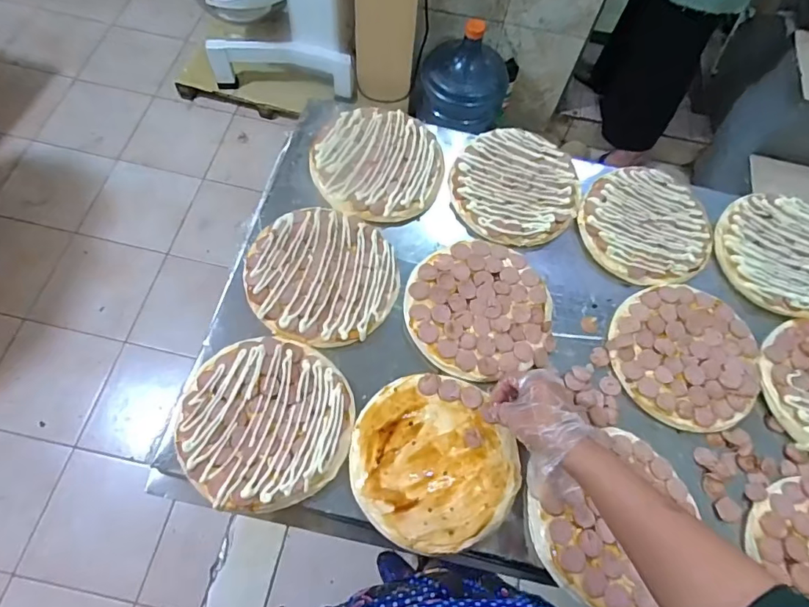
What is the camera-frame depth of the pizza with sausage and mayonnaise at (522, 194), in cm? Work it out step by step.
Edge pixels: (449, 187), (580, 187)
True span across the line of sight ≈ 20.2 cm
Span in the image = 580 - 449 = 131 px
Focal length ≈ 480 px
Distance = focal length * true span / span in the image = 480 * 20.2 / 131 = 74.0 cm
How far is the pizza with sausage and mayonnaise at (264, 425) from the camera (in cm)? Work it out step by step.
Edge pixels: (175, 421), (353, 421)
True span across the line of sight ≈ 20.9 cm
Span in the image = 353 - 175 = 178 px
Distance = focal length * true span / span in the image = 480 * 20.9 / 178 = 56.4 cm
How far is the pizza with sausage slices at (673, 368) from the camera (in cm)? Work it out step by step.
Edge pixels: (607, 352), (759, 352)
True span across the line of sight ≈ 20.4 cm
Span in the image = 759 - 607 = 152 px
Distance = focal length * true span / span in the image = 480 * 20.4 / 152 = 64.4 cm
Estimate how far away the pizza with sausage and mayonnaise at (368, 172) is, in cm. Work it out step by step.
Edge pixels: (309, 165), (444, 165)
True span across the line of sight ≈ 20.9 cm
Span in the image = 444 - 309 = 135 px
Distance = focal length * true span / span in the image = 480 * 20.9 / 135 = 74.3 cm
